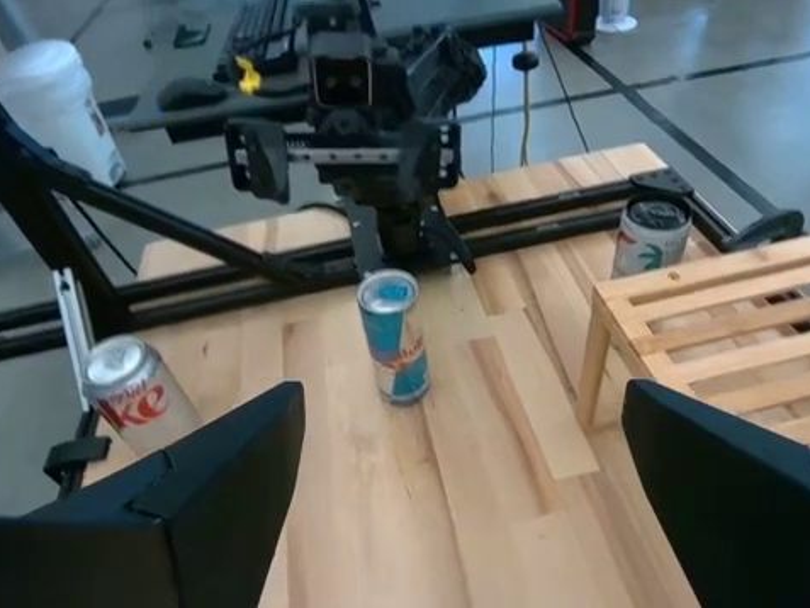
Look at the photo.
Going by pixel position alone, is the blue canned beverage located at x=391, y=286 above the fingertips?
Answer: Yes
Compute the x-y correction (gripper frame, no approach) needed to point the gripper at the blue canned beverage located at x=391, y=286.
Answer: 0.035 m to the left / 0.094 m down
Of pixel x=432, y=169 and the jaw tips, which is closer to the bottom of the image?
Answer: The jaw tips
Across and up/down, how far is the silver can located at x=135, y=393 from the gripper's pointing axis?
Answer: 0.248 m to the left / 0.173 m down
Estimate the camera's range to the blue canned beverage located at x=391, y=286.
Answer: Approximately 0.469 m
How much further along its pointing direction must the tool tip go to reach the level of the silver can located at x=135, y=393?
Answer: Approximately 0.306 m
